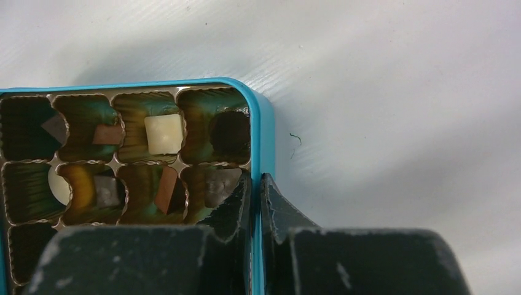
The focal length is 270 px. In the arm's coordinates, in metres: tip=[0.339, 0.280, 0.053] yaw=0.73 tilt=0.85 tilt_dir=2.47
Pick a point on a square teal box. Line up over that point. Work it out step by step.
Square teal box: pixel (264, 123)
Spot straight below the gripper: (267, 168)
Gap right in the picture ≈ 0.005 m
Gap up in the picture ≈ 0.031 m
Picture right, in the arm's axes = (cos(yaw), sin(yaw)) = (cos(0.73), sin(0.73)) = (0.745, 0.667)
Picture up, in the arm's axes = (-sin(yaw), cos(yaw)) = (-0.667, 0.745)
Move = gap right · picture right + gap up · picture up = 0.005 · (0.745, 0.667) + 0.031 · (-0.667, 0.745) = (-0.017, 0.026) m
Target = tip + move = (0.339, 0.280) + (-0.017, 0.026) = (0.322, 0.306) m
Distance to move = √((-0.017)² + 0.026²) = 0.031 m
Already lined up (within 0.02 m)? 0.031 ≥ 0.02, so no
